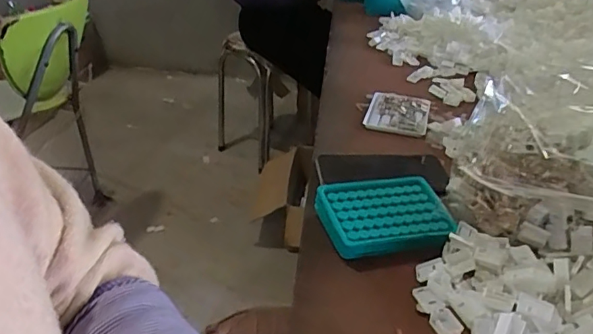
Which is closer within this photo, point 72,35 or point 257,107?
point 72,35

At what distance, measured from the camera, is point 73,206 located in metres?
0.354

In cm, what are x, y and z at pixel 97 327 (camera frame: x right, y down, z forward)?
(-12.5, 10.0, 31.8)

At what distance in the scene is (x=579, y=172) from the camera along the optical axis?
0.492 metres

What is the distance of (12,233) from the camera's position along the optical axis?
0.255 metres

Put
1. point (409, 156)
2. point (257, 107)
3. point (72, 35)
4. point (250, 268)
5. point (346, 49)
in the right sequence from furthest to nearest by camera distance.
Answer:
point (257, 107), point (250, 268), point (72, 35), point (346, 49), point (409, 156)

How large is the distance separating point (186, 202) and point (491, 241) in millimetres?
1708

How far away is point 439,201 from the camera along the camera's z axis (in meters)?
0.569

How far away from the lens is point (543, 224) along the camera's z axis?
1.620 feet

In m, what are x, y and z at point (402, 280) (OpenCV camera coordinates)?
(0.103, 0.110, 0.490)

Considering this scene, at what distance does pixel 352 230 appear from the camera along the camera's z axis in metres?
0.523

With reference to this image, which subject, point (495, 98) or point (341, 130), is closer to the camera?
point (495, 98)

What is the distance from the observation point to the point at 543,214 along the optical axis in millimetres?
491

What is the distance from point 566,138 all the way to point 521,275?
166 millimetres

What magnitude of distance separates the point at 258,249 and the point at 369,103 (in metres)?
0.970

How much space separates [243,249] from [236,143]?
688 mm

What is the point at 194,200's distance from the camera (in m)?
2.061

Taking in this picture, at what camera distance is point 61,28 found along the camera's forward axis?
137.4 cm

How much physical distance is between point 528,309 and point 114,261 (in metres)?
0.340

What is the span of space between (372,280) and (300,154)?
1.484 meters

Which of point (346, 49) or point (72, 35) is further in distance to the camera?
point (72, 35)

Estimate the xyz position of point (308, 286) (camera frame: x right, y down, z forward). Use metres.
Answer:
(0.011, 0.113, 0.476)

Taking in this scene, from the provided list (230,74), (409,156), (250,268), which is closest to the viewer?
(409,156)
